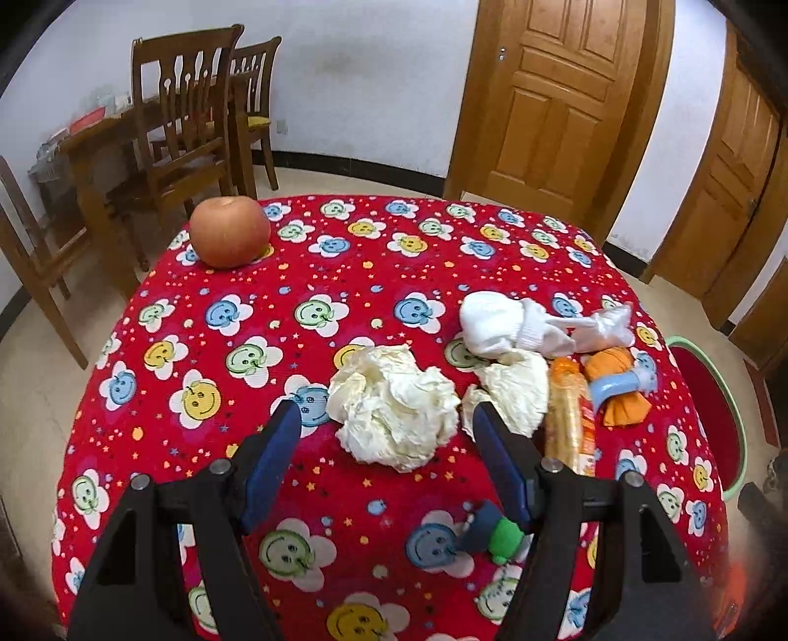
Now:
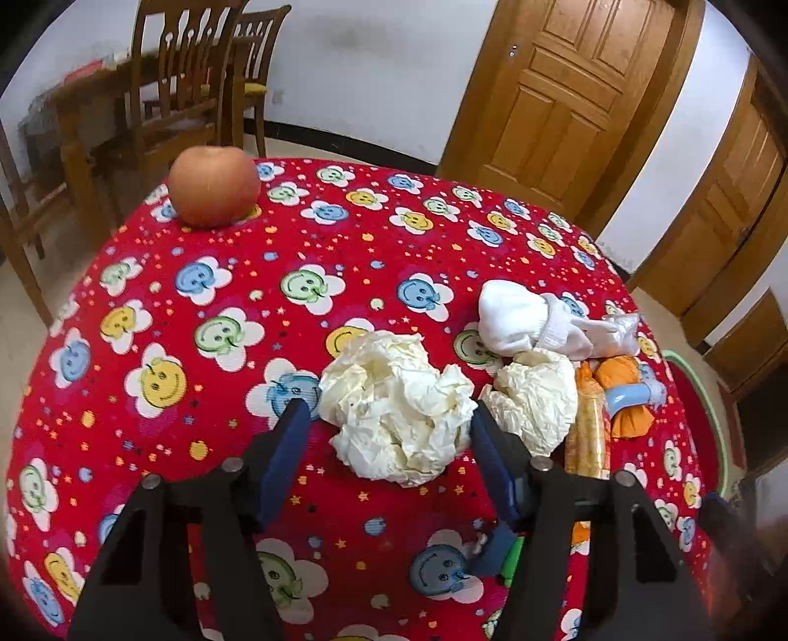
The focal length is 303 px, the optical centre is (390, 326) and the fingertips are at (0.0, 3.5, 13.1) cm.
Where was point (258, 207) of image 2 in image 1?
[271, 246]
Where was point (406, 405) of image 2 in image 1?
[394, 401]
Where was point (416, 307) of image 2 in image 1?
[411, 323]
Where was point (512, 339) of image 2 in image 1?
[490, 343]
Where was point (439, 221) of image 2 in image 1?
[433, 242]
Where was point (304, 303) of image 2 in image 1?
[315, 328]
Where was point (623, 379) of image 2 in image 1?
[611, 369]
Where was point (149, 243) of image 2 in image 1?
[179, 285]
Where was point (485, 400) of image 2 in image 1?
[467, 396]
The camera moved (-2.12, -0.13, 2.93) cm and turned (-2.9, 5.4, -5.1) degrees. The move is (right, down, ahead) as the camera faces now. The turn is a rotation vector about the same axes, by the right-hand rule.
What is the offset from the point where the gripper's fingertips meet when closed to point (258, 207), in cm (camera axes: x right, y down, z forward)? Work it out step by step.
Same point in image 1: (271, 246)
Lens distortion: too large to triangulate
Estimated depth ≈ 22.4 cm
Right of the camera ≈ -11.1 cm
Down from the camera ≈ -10.0 cm
From the fingertips = (right, down, depth) − fingertips = (-11.1, -10.0, 22.4) − (0.0, 3.5, 13.1) = (-11.1, -13.5, 9.3) cm
Is that point where the fingertips would close? no
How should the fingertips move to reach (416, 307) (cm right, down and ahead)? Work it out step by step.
Same point in image 1: (411, 323)
Lens distortion: small
Without the rotation = (411, 323) rotated by (2.9, -5.4, 5.1) degrees = (383, 308)
Disparity in x = 383 − 416 = -33 px
Pixels from centre = 383 − 390 = -7 px
Depth = (focal length × move right − pixels from centre × move ahead) / disparity = (303 × (-2.12) − (-7) × 2.93) / (-33) = (-642.36 − (-20.51)) / (-33) = -621.85 / (-33) = 18.8 cm
Right of the camera = (x − centre x) × depth / focal length = (416 − 390) × 18.8 / 303 = 1.6 cm
Down from the camera = (y − centre y) × depth / focal length = (307 − 326) × 18.8 / 303 = -1.2 cm
From the fingertips = (right, down, depth) − fingertips = (1.6, -1.2, 18.8) − (0.0, 3.5, 13.1) = (1.6, -4.7, 5.7) cm
Is that point where the fingertips would close? no
